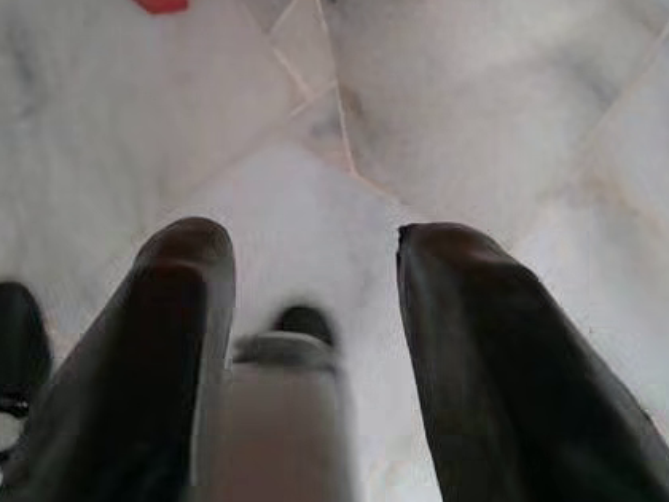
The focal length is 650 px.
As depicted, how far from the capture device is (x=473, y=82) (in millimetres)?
654

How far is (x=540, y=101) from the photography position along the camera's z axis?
659 mm

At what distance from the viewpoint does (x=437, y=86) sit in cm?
65.2

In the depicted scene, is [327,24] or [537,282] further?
[327,24]

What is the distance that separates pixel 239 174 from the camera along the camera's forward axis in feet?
2.106

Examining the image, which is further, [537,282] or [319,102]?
[319,102]

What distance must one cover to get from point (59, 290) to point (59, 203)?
8.9cm

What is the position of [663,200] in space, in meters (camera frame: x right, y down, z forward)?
(0.330, -0.053, 0.670)

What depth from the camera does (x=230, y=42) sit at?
25.01 inches

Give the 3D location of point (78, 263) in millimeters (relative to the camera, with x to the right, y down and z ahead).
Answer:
(-260, 13, 634)

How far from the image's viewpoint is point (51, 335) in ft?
2.090

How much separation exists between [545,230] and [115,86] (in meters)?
0.460

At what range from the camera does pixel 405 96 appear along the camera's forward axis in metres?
0.650

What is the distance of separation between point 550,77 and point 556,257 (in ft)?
0.600

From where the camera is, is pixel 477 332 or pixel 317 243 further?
pixel 317 243

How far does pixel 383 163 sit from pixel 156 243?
0.578m

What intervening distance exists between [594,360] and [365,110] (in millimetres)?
599

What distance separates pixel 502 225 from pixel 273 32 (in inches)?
11.97

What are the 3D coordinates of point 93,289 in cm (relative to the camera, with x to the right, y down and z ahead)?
(-24.5, 3.9, 63.7)

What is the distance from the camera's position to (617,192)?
2.191 ft

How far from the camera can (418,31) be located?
0.648m
